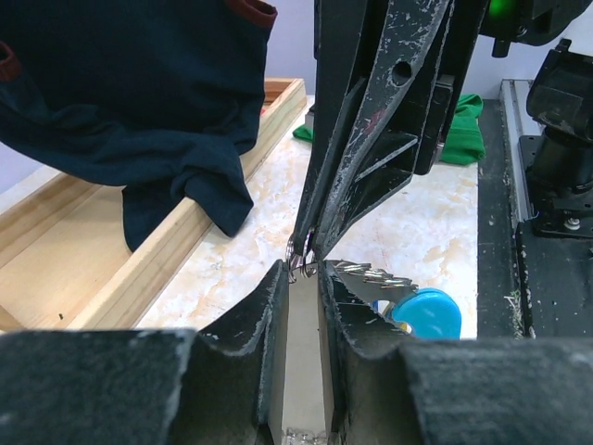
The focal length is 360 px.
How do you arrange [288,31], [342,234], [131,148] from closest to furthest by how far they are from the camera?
[342,234]
[131,148]
[288,31]

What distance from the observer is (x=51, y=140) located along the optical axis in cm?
39.1

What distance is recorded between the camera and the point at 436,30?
13.2cm

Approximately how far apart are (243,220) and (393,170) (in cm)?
26.9

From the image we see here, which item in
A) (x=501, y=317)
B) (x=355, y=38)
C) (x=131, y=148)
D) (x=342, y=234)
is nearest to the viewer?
(x=355, y=38)

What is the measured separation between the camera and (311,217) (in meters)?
0.148

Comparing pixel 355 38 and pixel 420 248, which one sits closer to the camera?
pixel 355 38

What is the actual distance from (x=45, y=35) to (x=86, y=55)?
3.7 centimetres

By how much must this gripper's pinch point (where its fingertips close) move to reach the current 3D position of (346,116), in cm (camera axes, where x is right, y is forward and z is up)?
(1.8, -0.2, 6.3)

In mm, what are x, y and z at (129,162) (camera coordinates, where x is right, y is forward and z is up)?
(-200, 418, 70)

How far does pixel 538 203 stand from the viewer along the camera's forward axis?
397mm

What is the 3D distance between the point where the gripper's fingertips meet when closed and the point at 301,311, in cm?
20.5

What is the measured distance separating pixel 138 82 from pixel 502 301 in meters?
0.449

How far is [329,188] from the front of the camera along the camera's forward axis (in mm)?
148

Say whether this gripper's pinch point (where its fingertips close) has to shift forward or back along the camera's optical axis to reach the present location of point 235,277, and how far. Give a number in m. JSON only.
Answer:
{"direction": "forward", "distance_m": 0.235}

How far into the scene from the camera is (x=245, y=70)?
1.544ft

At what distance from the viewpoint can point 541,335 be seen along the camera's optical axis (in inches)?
11.60

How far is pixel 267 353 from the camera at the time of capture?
7.0 cm

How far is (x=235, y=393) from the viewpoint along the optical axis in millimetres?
53

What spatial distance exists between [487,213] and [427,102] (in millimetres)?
320

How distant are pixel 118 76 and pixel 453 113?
1.216 feet

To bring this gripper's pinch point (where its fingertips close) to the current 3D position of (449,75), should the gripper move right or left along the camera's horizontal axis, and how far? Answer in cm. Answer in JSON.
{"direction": "right", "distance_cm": 6.8}

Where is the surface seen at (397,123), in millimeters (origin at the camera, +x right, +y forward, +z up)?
(46, 173, 47)

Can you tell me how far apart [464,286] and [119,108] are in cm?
43.2

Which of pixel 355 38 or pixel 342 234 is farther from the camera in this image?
pixel 342 234

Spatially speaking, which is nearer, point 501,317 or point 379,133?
point 379,133

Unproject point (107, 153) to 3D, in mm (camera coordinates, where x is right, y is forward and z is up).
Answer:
(-225, 416, 81)
